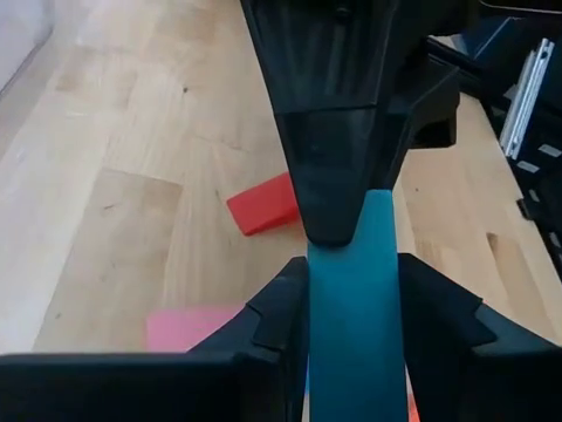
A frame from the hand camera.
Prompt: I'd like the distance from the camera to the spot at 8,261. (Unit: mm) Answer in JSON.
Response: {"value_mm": 192}

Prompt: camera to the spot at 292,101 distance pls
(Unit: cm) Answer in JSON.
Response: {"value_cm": 9.6}

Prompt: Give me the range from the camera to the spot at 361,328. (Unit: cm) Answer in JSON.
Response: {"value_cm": 8.8}

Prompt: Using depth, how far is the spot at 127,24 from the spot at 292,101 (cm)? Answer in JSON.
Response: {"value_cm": 29.1}

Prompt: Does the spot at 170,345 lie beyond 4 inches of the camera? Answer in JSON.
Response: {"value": true}

